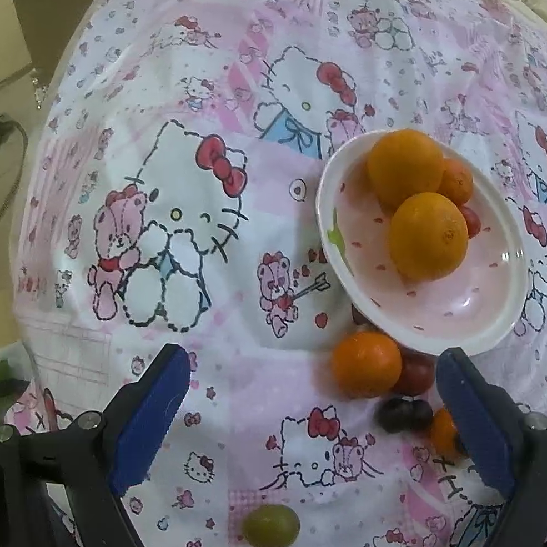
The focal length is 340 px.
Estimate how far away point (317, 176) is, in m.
0.258
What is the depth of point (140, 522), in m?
0.129
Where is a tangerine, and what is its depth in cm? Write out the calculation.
Position in the image: (428, 230)
Opposite edges: (420, 193), (434, 279)
Apparent span = sqrt((434 - 420)^2 + (279 - 193)^2) = 87 px
Real span ≈ 6.0 cm
Distance from the camera = focal length * real span / apparent span = 340 * 6.0 / 87 = 23.4 cm
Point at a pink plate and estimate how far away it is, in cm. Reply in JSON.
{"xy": [475, 305], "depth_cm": 25.9}
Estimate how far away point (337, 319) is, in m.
0.224
